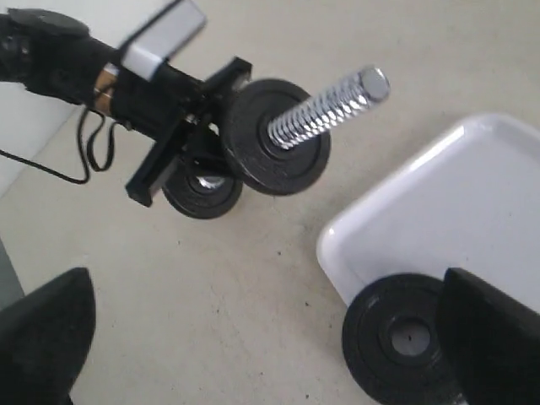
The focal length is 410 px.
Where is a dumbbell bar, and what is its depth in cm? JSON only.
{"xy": [325, 110], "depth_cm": 24.8}
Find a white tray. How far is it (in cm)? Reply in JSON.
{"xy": [481, 202], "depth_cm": 32.4}
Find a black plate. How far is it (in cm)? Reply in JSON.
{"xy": [403, 342], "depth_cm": 28.6}
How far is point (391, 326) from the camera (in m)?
0.29
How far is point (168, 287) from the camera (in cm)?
46.1
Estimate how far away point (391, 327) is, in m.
0.29
